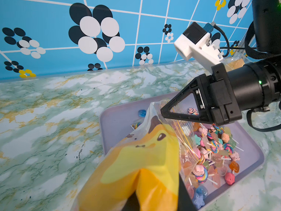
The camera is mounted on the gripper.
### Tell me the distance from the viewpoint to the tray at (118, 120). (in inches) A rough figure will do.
14

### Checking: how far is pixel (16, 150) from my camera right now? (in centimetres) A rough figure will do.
29

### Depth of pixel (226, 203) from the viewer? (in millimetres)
246

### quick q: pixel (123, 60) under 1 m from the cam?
Yes

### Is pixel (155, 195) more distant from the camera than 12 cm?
No

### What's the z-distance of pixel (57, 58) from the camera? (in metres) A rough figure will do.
0.43

